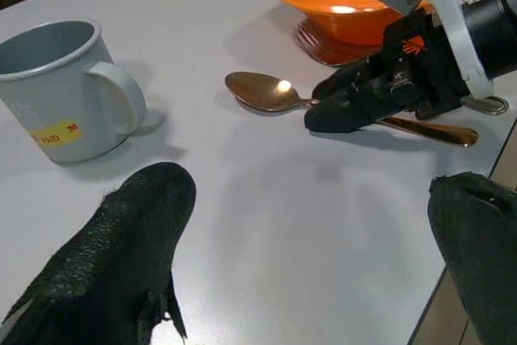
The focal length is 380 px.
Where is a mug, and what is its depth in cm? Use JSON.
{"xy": [48, 87], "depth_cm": 21.5}
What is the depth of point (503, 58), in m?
0.19
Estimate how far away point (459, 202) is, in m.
0.09
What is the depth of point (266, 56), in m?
0.35
